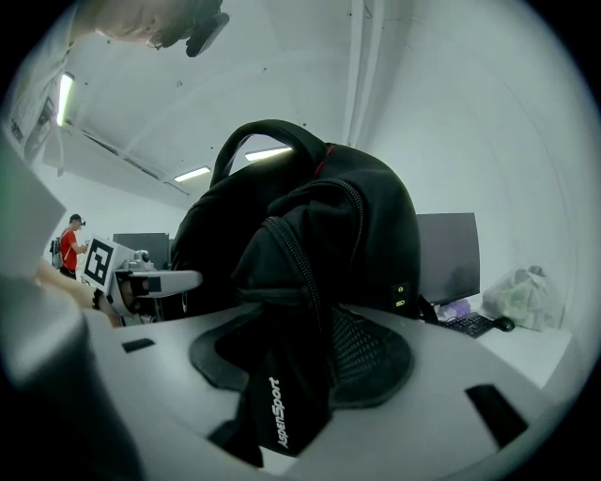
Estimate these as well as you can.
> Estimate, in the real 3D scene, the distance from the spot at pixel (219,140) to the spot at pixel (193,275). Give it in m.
3.16
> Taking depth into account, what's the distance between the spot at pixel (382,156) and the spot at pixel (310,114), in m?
1.32
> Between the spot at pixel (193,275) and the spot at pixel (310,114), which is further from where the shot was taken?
spot at pixel (310,114)
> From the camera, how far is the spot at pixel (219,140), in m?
2.20
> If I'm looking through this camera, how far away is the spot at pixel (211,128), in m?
1.88
